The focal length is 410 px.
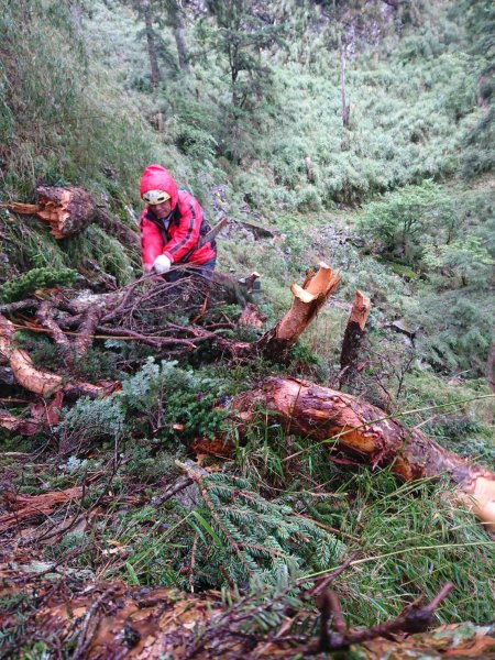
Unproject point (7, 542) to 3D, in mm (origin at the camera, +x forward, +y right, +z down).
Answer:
(1626, -951, 842)

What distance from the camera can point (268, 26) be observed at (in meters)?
13.8

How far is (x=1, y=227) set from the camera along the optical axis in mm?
4121

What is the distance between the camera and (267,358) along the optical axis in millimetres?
3082

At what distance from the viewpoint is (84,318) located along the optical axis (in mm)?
3367

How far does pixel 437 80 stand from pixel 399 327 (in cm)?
1926

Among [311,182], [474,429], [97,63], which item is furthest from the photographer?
[311,182]

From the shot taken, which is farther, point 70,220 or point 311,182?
point 311,182

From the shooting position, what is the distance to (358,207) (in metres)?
17.4

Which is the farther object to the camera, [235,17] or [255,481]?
[235,17]

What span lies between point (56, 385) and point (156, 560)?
5.23 ft

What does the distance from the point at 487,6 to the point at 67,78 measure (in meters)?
8.94

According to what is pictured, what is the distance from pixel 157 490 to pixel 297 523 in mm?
706

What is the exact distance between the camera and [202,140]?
12.7 meters

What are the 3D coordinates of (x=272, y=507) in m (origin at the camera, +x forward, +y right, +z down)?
(1.83, 0.11, 0.79)

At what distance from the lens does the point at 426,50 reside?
2275 centimetres

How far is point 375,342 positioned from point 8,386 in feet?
14.8

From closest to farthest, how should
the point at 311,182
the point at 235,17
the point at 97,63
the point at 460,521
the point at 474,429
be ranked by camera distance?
the point at 460,521 → the point at 474,429 → the point at 97,63 → the point at 235,17 → the point at 311,182

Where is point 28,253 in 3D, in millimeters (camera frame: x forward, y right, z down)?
(4172, -2227, -776)

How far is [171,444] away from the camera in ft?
7.91

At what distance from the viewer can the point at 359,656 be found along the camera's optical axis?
2.43ft

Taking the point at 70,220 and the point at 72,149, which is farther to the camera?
the point at 72,149

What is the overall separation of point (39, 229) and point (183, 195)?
1.60 m
